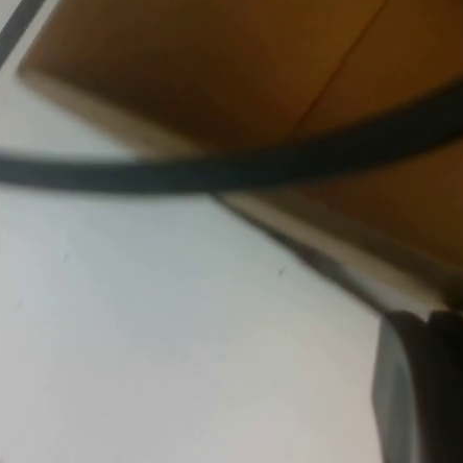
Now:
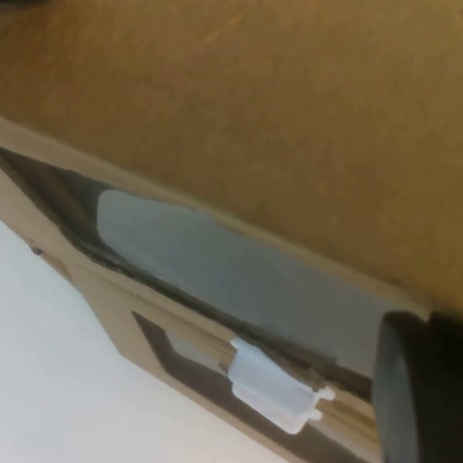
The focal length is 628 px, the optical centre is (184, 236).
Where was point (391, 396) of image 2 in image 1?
on the gripper
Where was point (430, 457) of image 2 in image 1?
on the gripper
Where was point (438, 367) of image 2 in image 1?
on the gripper
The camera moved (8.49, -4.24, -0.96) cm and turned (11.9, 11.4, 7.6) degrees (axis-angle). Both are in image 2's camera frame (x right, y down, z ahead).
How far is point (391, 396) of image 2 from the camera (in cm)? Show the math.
Same point in image 1: it moves with the camera, so can't triangulate
Estimated depth ≈ 10.8 cm
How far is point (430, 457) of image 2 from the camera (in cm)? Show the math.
Same point in image 1: it moves with the camera, so can't triangulate
Estimated depth ≈ 7.3 cm
